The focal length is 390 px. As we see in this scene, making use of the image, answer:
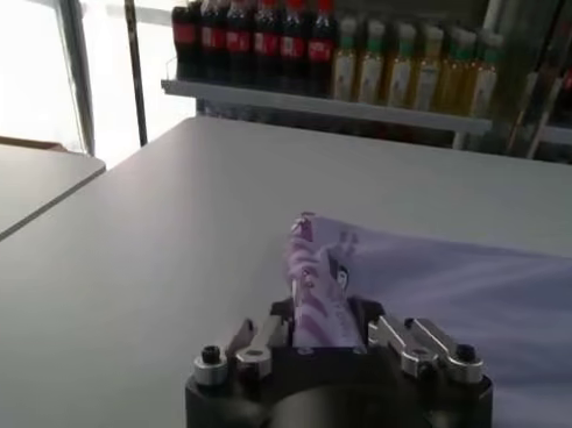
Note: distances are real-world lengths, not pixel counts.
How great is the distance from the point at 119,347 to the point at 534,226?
0.37 m

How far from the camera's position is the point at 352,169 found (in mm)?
438

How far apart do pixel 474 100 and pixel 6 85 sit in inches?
81.57

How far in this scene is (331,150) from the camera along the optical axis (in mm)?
482

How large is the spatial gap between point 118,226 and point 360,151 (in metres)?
0.30

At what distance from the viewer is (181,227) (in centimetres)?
31.3

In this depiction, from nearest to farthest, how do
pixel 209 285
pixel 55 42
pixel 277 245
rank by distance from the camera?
pixel 209 285, pixel 277 245, pixel 55 42

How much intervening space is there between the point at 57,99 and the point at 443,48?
5.797 ft

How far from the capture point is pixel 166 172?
15.61 inches

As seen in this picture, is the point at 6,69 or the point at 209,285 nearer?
the point at 209,285

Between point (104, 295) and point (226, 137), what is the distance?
29.4 cm

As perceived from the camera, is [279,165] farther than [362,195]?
Yes

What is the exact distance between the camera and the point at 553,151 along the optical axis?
1.19 metres

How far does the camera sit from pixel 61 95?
188.2 centimetres

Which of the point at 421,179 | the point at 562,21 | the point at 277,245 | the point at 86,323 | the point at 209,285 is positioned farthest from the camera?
the point at 562,21

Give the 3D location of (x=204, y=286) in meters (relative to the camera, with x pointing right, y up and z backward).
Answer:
(-0.054, -0.048, -0.255)

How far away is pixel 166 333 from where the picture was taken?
0.22 meters

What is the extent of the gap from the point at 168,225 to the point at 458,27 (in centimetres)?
105.7

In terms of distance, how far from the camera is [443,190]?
0.41 m

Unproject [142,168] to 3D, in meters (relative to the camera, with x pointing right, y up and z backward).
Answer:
(-0.148, 0.047, -0.403)

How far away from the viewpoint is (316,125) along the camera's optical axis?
1.29 metres

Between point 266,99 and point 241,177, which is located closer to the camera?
point 241,177

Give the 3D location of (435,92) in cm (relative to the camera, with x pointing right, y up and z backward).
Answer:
(39.3, 32.0, -99.7)
